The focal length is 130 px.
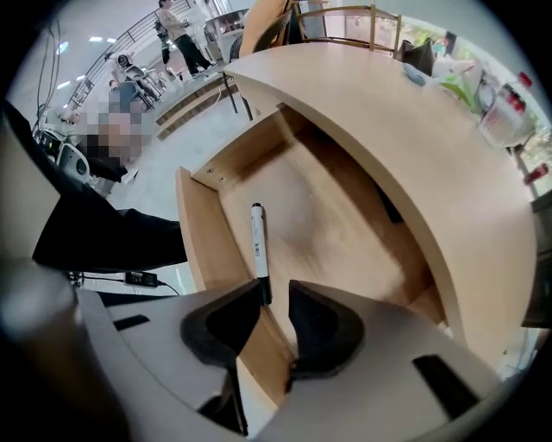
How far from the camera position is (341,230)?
0.16m

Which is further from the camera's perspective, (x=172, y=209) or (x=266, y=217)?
(x=172, y=209)

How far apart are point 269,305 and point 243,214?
147 millimetres

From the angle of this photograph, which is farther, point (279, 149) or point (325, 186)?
point (279, 149)

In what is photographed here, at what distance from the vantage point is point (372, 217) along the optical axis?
0.15 metres

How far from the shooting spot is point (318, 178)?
0.19 meters

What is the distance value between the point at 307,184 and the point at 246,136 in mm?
120

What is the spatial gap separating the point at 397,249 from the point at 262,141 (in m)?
0.26

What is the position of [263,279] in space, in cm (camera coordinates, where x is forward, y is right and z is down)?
(17.4, -1.9, 8.8)

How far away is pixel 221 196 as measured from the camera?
238 mm

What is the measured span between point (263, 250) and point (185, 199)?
131 millimetres

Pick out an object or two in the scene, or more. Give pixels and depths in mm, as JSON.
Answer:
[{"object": "open wooden drawer", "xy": [345, 225], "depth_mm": 164}, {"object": "white marker", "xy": [256, 243], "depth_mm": 185}]

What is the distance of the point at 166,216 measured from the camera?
0.75 meters

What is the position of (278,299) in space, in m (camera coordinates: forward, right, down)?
(0.166, 0.002, 0.117)

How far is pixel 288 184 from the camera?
20.1 cm

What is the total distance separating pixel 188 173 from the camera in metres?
0.19

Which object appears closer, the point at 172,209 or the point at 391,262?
the point at 391,262

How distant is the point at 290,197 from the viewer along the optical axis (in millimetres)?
196
